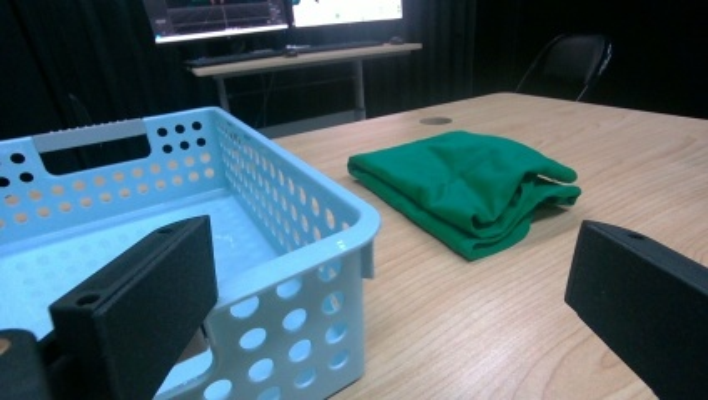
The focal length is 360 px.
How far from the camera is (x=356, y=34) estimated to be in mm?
2256

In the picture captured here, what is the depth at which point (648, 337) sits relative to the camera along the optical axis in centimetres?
6.9

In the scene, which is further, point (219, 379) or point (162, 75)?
point (162, 75)

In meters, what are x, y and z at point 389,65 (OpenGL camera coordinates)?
(0.242, 0.915, -2.451)

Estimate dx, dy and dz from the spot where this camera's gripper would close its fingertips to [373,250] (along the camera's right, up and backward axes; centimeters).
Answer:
(-0.3, -1.1, -1.8)

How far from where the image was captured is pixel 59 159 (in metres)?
1.19

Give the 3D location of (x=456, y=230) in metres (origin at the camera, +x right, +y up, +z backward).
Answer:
(0.070, -0.021, -0.249)

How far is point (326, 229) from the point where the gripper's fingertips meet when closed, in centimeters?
5.7

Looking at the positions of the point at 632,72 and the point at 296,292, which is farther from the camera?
the point at 632,72

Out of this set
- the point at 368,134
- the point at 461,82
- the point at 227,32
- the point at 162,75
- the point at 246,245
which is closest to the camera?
the point at 246,245

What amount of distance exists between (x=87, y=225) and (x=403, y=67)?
2.45 metres

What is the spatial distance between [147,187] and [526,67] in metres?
1.62

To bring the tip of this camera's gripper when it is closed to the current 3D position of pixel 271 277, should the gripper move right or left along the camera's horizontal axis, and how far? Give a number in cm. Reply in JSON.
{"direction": "left", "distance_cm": 3.3}

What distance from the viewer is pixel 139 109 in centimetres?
184.4

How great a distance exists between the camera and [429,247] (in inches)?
10.09

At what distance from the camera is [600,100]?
109.0 cm

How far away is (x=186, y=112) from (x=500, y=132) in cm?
38.2

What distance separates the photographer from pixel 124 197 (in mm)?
328

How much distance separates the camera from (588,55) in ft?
3.49

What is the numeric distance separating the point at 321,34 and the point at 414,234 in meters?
2.11

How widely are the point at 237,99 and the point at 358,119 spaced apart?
2.212ft

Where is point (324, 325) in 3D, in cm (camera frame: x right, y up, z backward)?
(-1.1, -4.7, -13.6)

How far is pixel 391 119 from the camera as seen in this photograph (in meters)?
0.60

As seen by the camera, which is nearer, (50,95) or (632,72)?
(632,72)

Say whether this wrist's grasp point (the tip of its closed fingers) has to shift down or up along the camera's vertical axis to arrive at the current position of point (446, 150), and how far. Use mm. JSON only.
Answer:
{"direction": "up", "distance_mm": 54}

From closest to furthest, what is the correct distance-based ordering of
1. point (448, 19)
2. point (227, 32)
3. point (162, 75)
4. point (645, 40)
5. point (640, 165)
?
point (640, 165), point (645, 40), point (227, 32), point (162, 75), point (448, 19)

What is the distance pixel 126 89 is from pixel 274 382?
2.09m
